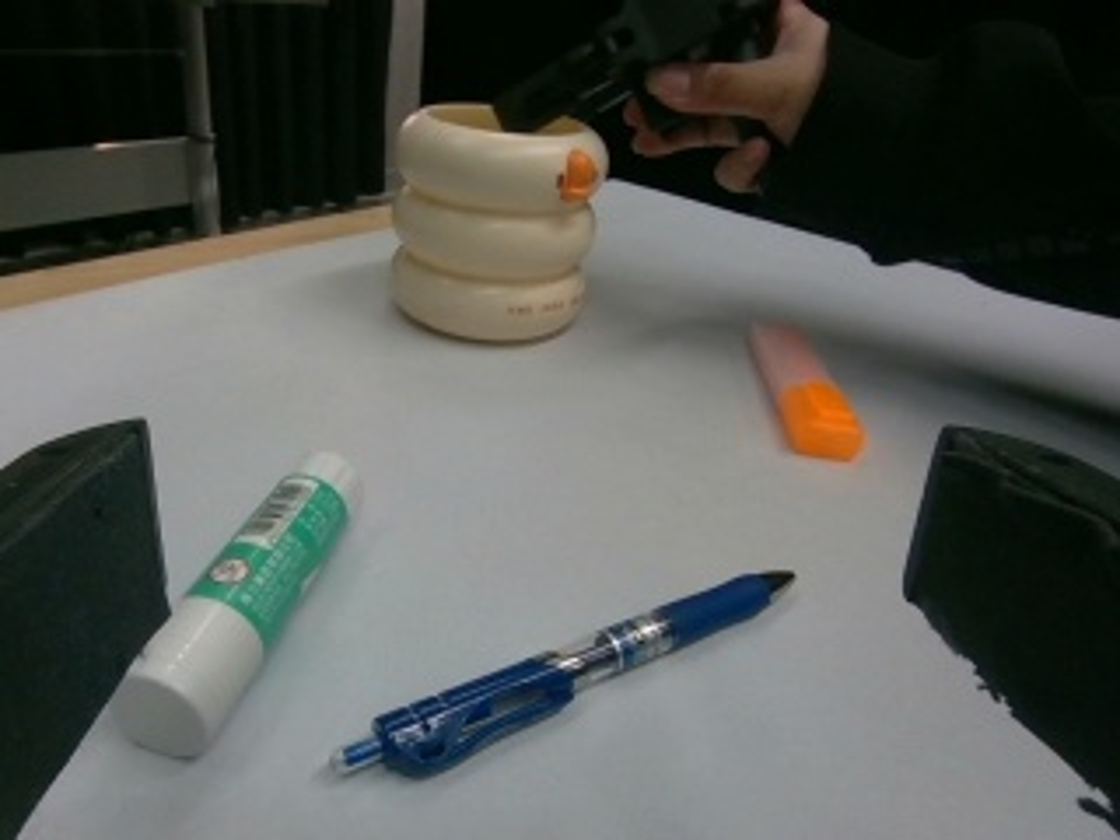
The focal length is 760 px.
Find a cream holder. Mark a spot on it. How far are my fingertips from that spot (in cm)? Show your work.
Where the fingertips would meet: pixel (526, 471), depth ≈ 11.4 cm
Cream holder: pixel (491, 225), depth ≈ 34.5 cm
Forward = object depth - fingertip depth = 34.5 - 11.4 = 23.1 cm
Right of the fingertips ≈ 0.4 cm
Down from the fingertips ≈ -9.6 cm
Total distance = sqrt(forward^2 + right^2 + down^2) = sqrt(23.1^2 + 0.4^2 + (-9.6)^2) = 25.0 cm
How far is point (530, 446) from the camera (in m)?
0.300
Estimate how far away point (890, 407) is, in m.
0.357
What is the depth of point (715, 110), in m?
0.361
